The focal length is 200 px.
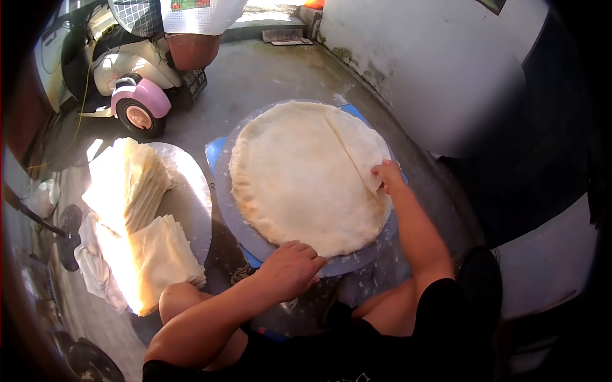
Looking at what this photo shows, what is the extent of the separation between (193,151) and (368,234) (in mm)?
919

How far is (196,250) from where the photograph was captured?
0.46 m

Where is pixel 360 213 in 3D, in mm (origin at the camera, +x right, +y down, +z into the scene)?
(153, 92, 526)

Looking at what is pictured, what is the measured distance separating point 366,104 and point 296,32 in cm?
123.2

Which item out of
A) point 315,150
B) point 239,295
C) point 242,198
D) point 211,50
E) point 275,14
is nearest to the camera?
point 239,295

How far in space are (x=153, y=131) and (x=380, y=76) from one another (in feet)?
5.63

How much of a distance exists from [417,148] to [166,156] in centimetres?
158.7

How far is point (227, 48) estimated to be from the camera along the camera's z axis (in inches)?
53.33

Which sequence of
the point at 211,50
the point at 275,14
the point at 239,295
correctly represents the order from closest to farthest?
the point at 239,295 → the point at 211,50 → the point at 275,14

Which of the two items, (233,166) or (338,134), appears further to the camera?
(338,134)

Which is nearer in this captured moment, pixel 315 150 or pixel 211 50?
pixel 315 150

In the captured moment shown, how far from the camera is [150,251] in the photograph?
0.34 metres

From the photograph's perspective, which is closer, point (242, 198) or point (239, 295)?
point (239, 295)

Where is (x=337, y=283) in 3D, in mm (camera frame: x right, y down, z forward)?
(137, 433, 735)

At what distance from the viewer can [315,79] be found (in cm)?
143.0

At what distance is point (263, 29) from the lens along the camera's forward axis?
154.1cm

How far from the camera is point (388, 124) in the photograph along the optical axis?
138.0 centimetres

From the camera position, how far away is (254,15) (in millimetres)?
1535

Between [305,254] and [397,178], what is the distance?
31.1 centimetres

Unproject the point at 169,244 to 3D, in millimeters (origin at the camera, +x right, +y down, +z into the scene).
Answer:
(-311, 147, 355)

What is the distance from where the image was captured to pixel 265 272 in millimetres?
276

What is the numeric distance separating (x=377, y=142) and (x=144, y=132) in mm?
1192

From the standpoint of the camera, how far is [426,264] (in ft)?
0.96
